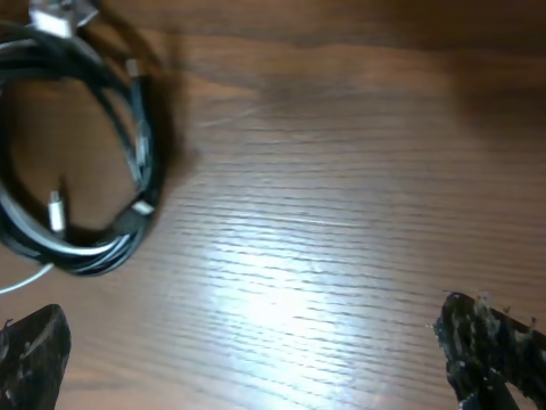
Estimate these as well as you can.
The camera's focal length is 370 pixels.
Query: Is pixel (340,343) nearer than 40 centimeters to the camera or not? True or false?
Result: true
Query: For this photo, is pixel (269,35) or pixel (332,308) closer to the camera? Reply in plain English.
Result: Pixel (269,35) and pixel (332,308) differ in depth, and the closer of them is pixel (269,35).
Query: Pixel (367,35) or pixel (178,132), which one's closer? Reply in plain English.
Result: Comparing how far pixel (178,132) and pixel (367,35) are from the camera, the nearer is pixel (367,35).
Query: How far does the camera sit from pixel (85,149)? Reply in plain English.
Result: The range from the camera to pixel (85,149) is 19 centimeters.
